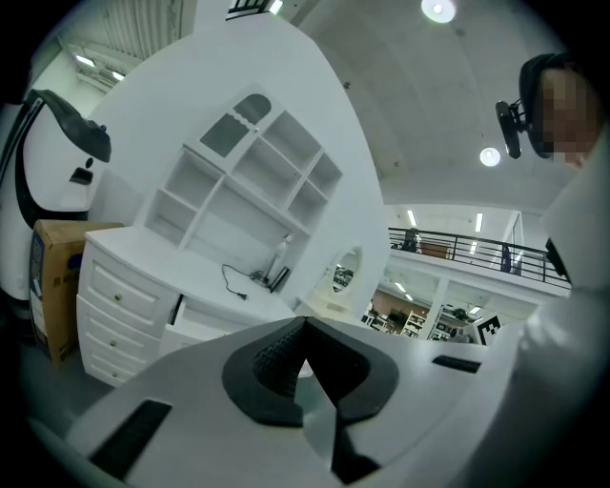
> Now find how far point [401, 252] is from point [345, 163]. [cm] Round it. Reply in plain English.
Roughly 343 centimeters in a straight line.
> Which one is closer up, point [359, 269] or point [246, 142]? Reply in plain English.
Point [246, 142] is the nearer one.
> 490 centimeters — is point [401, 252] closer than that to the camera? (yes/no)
yes
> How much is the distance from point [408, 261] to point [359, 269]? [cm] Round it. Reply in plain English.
About 280 centimeters, straight-line.
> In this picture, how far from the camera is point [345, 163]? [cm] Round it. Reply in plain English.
Maybe 145 centimeters.
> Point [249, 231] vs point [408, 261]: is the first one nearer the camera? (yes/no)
yes
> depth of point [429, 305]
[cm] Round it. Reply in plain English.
496 centimeters from the camera.
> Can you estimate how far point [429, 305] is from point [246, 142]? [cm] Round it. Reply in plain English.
Around 803 centimeters, point to point.
